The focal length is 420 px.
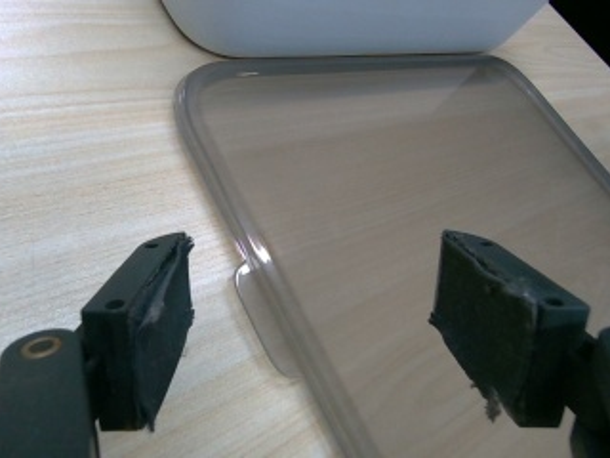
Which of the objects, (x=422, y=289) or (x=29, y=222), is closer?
(x=29, y=222)

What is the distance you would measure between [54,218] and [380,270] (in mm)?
130

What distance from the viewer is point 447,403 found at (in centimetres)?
16.8

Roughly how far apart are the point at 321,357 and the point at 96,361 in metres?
0.100

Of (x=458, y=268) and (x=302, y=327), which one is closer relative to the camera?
(x=458, y=268)

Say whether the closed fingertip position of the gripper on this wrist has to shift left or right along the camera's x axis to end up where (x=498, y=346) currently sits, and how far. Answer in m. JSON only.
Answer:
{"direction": "right", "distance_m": 0.032}

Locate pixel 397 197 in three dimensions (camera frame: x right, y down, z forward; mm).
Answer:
(47, -16, 217)

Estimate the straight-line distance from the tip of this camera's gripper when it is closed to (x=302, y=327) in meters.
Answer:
0.050

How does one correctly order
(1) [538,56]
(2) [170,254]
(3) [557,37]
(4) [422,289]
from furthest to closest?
(3) [557,37]
(1) [538,56]
(4) [422,289]
(2) [170,254]

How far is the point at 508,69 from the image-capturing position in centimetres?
37.2

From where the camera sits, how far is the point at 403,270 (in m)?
0.193

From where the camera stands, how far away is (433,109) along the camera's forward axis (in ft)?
0.917

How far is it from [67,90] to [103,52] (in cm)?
2.9

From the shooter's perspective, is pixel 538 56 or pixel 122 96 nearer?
pixel 122 96

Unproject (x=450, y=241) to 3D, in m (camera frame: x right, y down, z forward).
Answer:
(0.032, 0.003, 0.094)

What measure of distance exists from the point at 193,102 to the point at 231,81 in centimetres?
2.9

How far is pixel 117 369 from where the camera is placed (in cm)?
6.5

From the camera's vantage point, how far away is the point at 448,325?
0.095m

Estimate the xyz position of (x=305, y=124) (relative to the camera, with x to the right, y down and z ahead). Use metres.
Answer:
(0.000, -0.053, 0.212)

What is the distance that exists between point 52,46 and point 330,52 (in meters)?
0.145

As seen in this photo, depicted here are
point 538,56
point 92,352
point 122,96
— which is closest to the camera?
point 92,352

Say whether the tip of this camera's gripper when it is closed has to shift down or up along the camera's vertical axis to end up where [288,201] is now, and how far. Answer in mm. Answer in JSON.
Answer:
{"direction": "up", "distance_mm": 20}

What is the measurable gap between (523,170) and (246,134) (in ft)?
0.679

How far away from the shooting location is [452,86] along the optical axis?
309 mm

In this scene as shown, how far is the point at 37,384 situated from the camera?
55 mm

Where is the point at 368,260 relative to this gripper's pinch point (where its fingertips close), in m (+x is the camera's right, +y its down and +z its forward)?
(0.025, 0.006, 0.072)

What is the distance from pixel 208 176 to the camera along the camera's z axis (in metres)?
0.169
